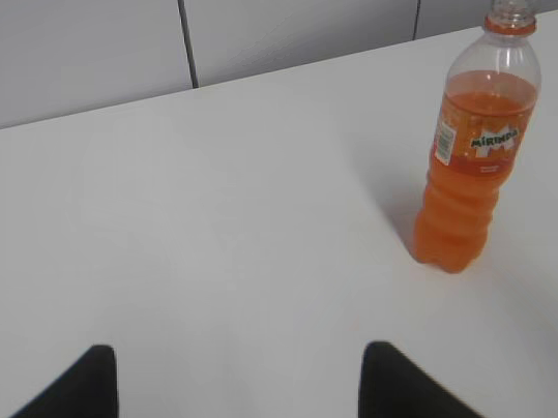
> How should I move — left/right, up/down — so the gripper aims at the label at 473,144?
Shift it 17.2 cm to the right and 0.2 cm up.
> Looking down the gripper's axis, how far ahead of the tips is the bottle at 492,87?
25.7 cm in the pointing direction.
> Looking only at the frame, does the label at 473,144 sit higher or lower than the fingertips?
In the frame, the label at 473,144 appears higher than the fingertips.
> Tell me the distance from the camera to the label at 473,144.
I'd estimate 36.6 cm.
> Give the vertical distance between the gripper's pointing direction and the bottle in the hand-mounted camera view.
Move 4.2 cm up.
